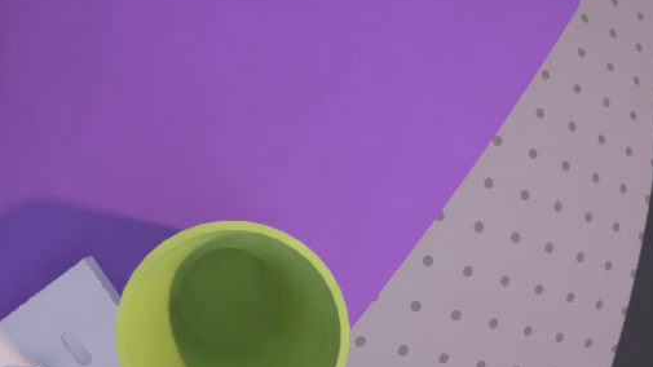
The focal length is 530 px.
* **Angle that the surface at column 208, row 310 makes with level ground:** 0 deg
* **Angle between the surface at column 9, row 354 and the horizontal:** 0 deg
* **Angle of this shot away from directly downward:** 11 deg
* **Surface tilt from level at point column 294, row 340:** 82 deg
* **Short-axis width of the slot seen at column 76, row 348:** 0.3 in
